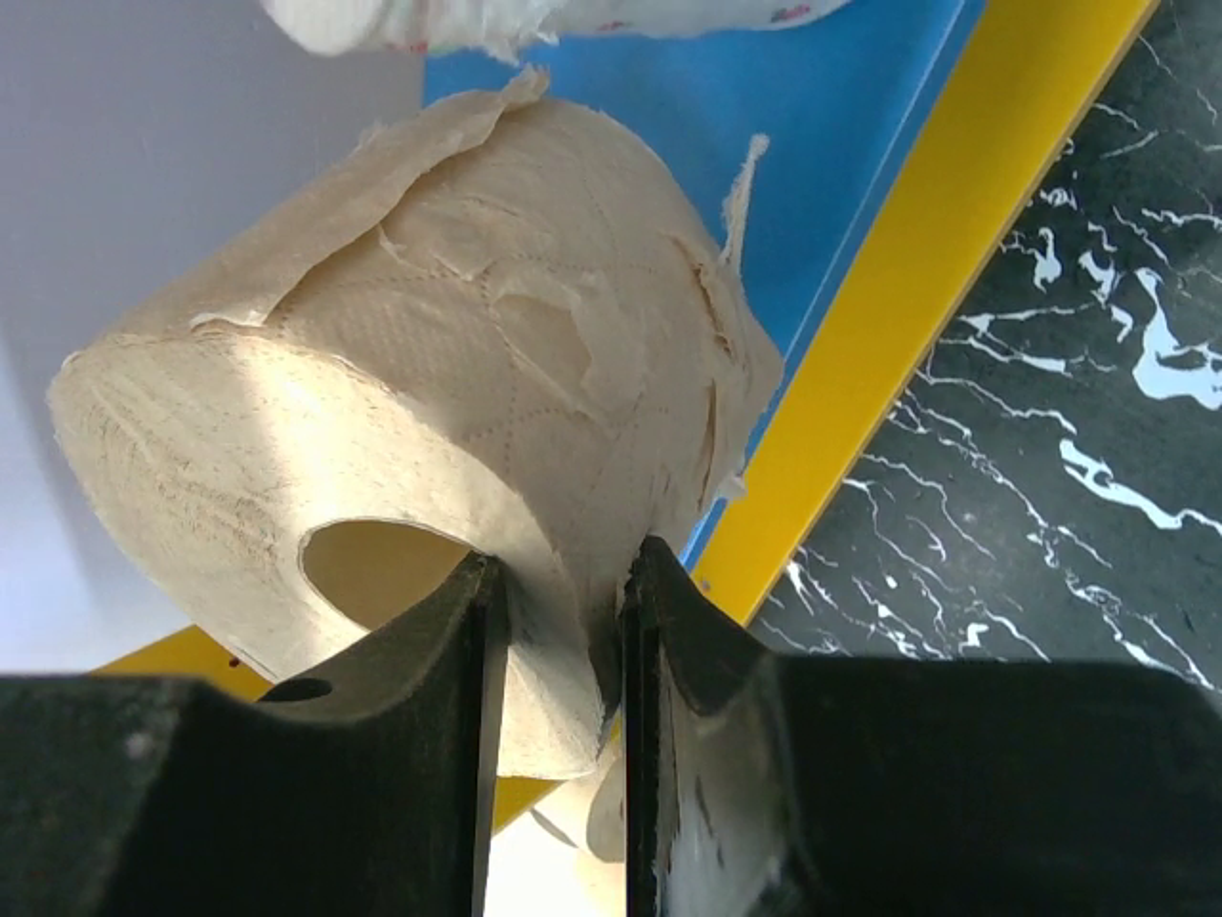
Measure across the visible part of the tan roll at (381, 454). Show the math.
Actual span ≈ 13.0 cm
Edge pixels: (273, 678), (554, 99)
Span in the image = √((554 - 273)² + (678 - 99)²) = 644 px
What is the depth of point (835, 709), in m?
0.04
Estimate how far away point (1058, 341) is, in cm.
30.1
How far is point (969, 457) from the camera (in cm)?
34.7
